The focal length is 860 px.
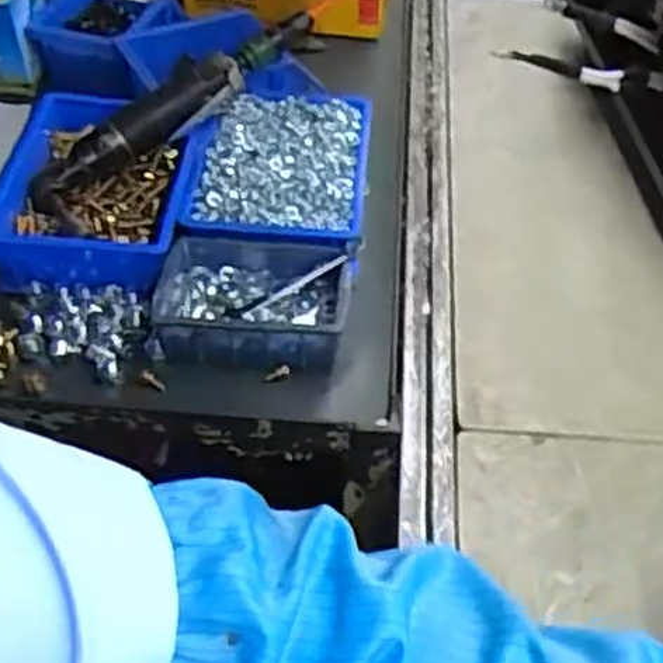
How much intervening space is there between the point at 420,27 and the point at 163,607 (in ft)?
3.09

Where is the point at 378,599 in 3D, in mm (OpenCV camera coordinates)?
(15, 83, 267)

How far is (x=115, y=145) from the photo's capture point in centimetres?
75.7

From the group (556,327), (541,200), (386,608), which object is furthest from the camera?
(541,200)

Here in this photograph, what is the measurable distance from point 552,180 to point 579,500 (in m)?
0.39

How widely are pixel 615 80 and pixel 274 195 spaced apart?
374mm

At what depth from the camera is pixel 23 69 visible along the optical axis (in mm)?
897

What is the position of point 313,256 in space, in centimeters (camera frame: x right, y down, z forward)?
(-1.3, -6.1, 69.6)

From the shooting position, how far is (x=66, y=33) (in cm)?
87.2

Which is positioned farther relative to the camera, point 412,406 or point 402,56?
point 402,56

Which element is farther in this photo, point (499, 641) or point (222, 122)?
point (222, 122)

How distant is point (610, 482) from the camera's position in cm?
62.7

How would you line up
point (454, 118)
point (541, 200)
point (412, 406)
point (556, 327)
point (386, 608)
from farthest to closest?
1. point (454, 118)
2. point (541, 200)
3. point (556, 327)
4. point (412, 406)
5. point (386, 608)

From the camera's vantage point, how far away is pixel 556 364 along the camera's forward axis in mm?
699

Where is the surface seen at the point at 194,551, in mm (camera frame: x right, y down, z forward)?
(-42, 67, 267)

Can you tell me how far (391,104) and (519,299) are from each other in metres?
0.32

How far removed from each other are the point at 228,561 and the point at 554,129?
0.78 metres

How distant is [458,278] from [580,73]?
0.24 metres

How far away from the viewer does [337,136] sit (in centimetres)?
77.9

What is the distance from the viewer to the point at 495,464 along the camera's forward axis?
2.102 ft

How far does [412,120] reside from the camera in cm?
92.9

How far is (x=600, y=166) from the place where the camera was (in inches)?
35.10
